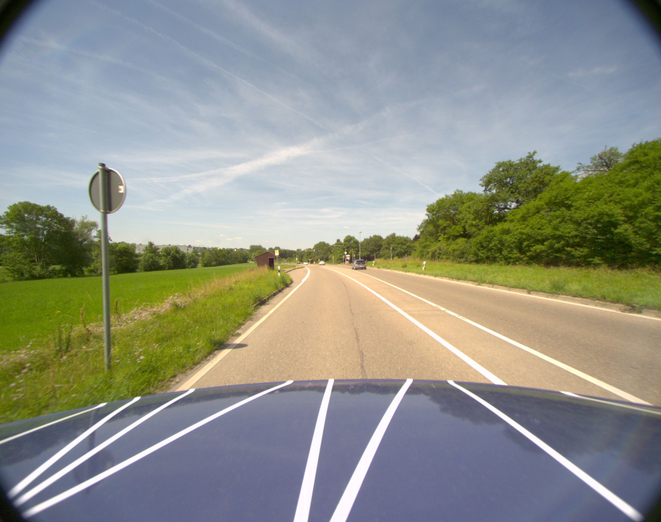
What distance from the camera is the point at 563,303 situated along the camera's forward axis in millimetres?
7159

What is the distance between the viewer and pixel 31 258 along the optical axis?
56733 mm

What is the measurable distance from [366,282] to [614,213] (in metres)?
12.5

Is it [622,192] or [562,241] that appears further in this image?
[562,241]

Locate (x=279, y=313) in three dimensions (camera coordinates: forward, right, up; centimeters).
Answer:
(754, -170, -161)

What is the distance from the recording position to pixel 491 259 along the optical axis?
2167cm

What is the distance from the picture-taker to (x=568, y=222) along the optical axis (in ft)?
46.3

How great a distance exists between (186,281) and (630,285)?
37702mm

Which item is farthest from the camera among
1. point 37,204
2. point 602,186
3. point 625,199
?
point 37,204

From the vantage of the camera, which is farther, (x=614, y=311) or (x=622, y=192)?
(x=622, y=192)

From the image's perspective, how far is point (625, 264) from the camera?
11.2 meters

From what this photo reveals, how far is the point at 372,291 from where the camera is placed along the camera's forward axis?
37.8ft

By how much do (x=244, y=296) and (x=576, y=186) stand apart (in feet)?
67.6

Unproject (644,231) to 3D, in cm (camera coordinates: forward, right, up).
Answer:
(1088, 1466, 149)

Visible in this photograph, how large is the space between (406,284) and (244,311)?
9997mm

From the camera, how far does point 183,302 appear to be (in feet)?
26.1

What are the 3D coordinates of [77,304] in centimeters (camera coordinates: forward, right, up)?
(1320, -1445, -233)

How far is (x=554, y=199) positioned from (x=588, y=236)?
3892mm

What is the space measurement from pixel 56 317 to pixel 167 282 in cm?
2305

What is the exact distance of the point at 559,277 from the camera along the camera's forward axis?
10144mm

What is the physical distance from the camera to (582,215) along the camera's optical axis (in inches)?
503

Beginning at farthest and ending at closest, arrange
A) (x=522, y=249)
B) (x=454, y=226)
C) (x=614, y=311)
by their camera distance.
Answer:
(x=454, y=226) > (x=522, y=249) > (x=614, y=311)
